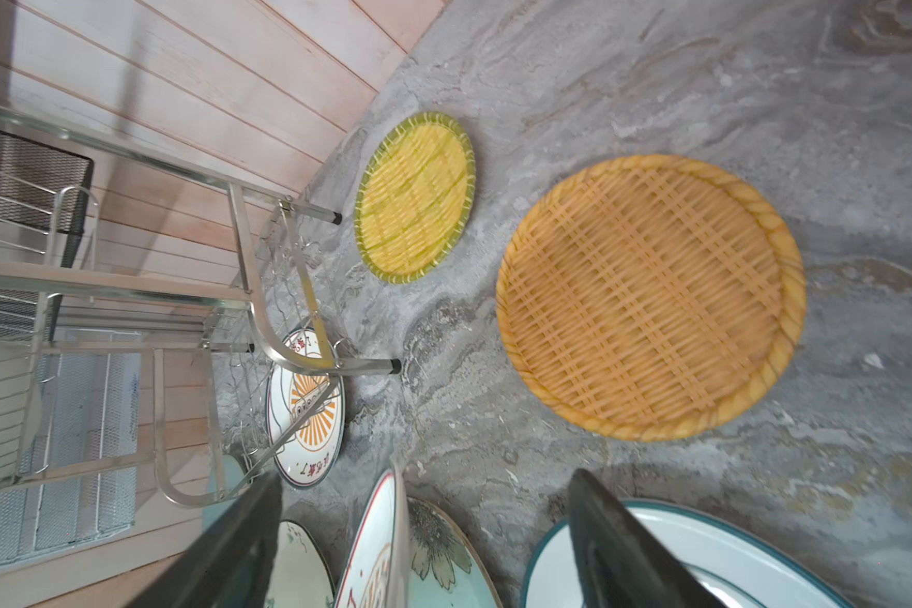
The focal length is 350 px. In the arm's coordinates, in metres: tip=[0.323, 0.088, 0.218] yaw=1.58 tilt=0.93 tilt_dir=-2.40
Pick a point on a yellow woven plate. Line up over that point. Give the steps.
Yellow woven plate: at (418, 182)
Where the gripper would land: (429, 491)
Offset right in the picture ≈ -0.195 m
Offset up in the picture ≈ 0.223 m
Picture right, in the arm's axes = (cos(yaw), sin(yaw)) = (cos(1.58), sin(1.58)) = (-0.009, 1.000)
Picture up, in the arm's axes = (-sin(yaw), cos(yaw)) = (-1.000, -0.009)
Move = offset right × picture right + offset up × picture up = -0.195 × (-0.009, 1.000) + 0.223 × (-1.000, -0.009) = (-0.221, -0.197) m
Goal = tip + move = (0.323, 0.088) + (-0.221, -0.197) = (0.102, -0.109) m
Distance to move = √((-0.221)² + (-0.197)²) = 0.296 m
Lined up before moving (within 0.02 m)? 0.296 ≥ 0.02, so no
